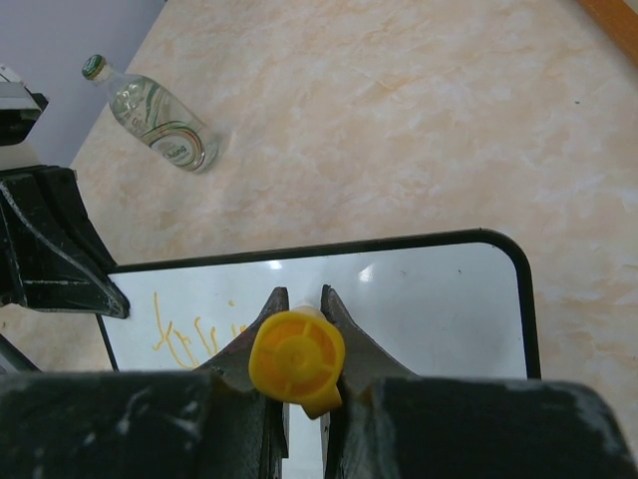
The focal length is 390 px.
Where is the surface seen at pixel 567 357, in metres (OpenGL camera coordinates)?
(0.169, -0.078, -0.262)

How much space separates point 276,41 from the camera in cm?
55.2

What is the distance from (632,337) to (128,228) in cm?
56.0

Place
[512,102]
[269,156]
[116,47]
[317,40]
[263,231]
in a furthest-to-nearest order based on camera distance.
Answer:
1. [116,47]
2. [317,40]
3. [269,156]
4. [263,231]
5. [512,102]

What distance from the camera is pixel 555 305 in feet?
0.910

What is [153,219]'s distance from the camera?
0.524 meters

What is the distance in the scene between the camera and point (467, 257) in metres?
0.176

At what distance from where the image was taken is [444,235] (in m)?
0.179

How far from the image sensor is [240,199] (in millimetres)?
462

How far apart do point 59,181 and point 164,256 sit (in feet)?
0.658

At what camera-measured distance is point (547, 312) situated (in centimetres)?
27.8

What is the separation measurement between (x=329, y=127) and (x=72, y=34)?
1.906 feet

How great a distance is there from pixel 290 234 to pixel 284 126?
14.9 centimetres

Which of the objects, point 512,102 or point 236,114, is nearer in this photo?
point 512,102

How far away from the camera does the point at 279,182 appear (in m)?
0.444

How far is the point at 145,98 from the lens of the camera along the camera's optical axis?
16.50 inches

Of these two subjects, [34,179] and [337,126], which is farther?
[337,126]

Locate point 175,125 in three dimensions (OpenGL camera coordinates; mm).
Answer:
(-163, 134, -444)

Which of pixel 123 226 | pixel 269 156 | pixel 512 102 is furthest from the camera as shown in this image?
pixel 123 226

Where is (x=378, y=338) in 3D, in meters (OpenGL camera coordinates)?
(0.031, -0.050, -0.204)

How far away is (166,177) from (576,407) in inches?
22.50

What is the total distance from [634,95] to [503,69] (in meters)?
0.108

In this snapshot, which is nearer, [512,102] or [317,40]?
[512,102]
